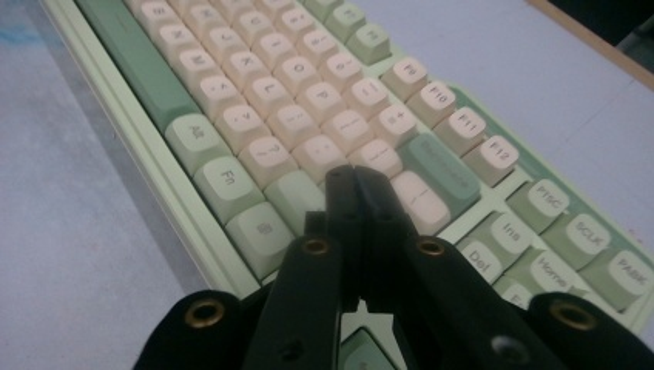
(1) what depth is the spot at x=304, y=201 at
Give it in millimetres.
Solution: 120
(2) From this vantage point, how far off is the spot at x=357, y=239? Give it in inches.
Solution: 3.1
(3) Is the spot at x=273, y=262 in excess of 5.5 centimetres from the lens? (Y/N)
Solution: Y.
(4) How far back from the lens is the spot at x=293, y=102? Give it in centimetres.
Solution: 14.6
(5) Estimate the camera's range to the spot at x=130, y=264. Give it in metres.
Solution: 0.123
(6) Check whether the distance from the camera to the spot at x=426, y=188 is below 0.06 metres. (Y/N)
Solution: N.
